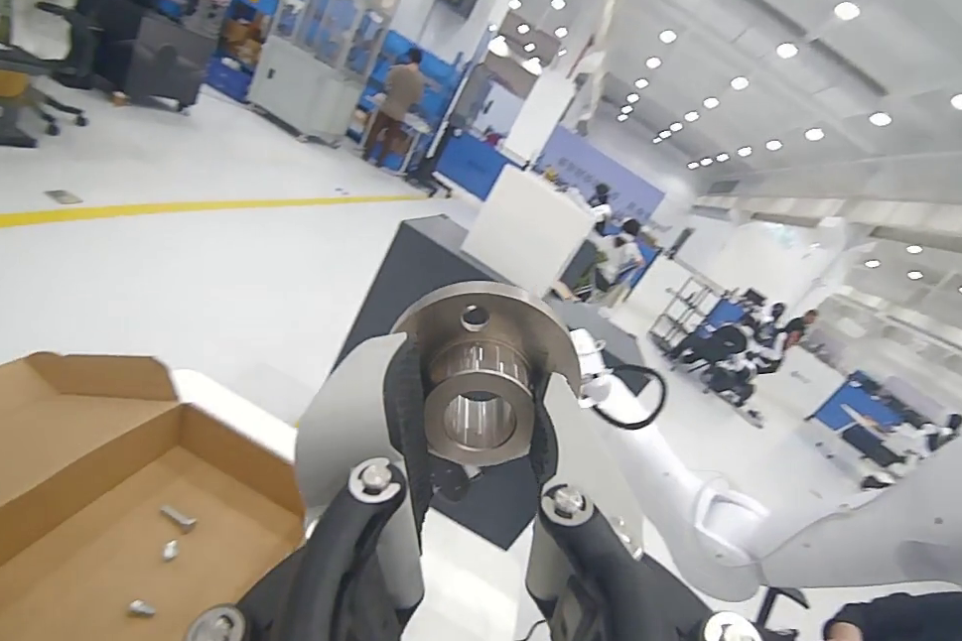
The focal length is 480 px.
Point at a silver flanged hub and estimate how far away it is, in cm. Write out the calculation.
Position in the image: (491, 341)
Edges: (466, 282), (520, 456)
Apparent span = √((520 - 466)² + (456 - 282)²) = 182 px
Actual span ≈ 5.3 cm
Distance from the camera = focal length · actual span / apparent span = 480 · 5.3 / 182 = 14.0 cm
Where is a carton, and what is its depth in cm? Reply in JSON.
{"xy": [10, 527], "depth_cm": 38.2}
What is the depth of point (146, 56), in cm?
359.6
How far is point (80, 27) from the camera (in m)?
2.82
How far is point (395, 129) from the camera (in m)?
5.91
